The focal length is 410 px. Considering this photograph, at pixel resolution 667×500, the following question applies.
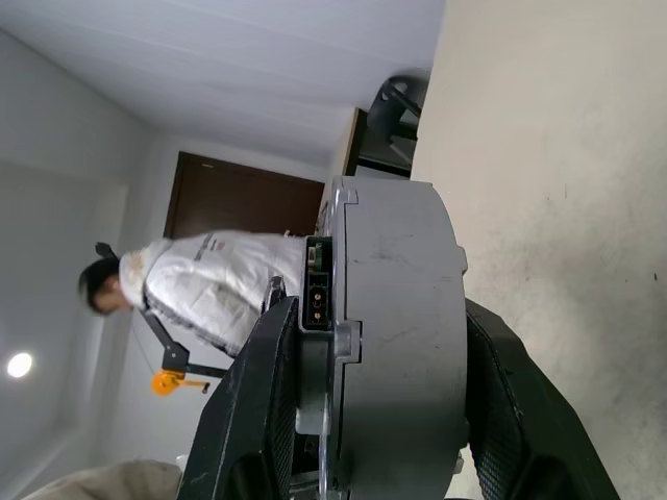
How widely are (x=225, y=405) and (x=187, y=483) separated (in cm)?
1.2

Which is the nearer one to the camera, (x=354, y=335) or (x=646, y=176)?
(x=354, y=335)

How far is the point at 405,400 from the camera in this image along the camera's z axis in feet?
0.24

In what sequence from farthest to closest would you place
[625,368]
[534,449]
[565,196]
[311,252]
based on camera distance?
[565,196], [625,368], [311,252], [534,449]

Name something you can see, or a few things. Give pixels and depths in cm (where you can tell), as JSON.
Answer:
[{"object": "white jacket", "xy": [208, 286]}, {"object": "dark door", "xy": [244, 197]}, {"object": "housing", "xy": [400, 313], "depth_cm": 7.6}]

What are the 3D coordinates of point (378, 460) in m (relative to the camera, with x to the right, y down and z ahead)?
(0.009, 0.038, 0.073)

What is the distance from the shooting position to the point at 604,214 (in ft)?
0.60

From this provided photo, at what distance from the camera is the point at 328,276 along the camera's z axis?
89 mm

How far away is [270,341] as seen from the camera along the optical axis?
7.6cm

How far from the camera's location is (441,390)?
73 millimetres

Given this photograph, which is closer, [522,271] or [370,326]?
[370,326]

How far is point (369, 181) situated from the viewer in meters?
0.10

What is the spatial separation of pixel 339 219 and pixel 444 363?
0.04m

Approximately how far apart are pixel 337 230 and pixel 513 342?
0.130 ft

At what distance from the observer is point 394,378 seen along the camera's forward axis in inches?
2.86

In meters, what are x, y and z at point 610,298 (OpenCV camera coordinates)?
(0.115, 0.020, 0.166)

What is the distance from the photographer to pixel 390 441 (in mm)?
72

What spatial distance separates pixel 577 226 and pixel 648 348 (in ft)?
0.25
